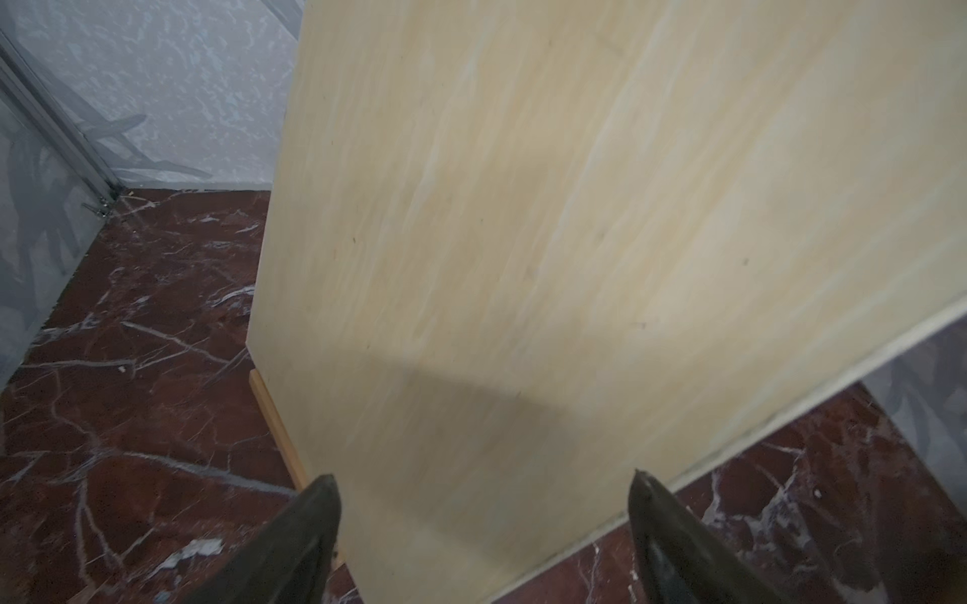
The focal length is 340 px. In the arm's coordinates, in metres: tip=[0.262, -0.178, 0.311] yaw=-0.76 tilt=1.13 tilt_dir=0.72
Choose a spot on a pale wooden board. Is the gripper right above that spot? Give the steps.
Pale wooden board: pixel (616, 219)
Where the gripper would land: (439, 532)
Gap right in the picture ≈ 0.036 m
Gap up in the picture ≈ 0.068 m
Picture right, in the arm's axes = (cos(yaw), sin(yaw)) = (cos(-0.76), sin(-0.76)) = (0.725, -0.689)
Picture up, in the arm's axes = (-sin(yaw), cos(yaw)) = (0.689, 0.725)
Move = gap right × picture right + gap up × picture up = 0.036 × (0.725, -0.689) + 0.068 × (0.689, 0.725) = (0.073, 0.024) m
Target = tip + move = (0.262, -0.178) + (0.073, 0.024) = (0.335, -0.154) m
Length of the move = √(0.073² + 0.024²) = 0.077 m
Lined up (within 0.02 m)? 0.077 ≥ 0.02, so no
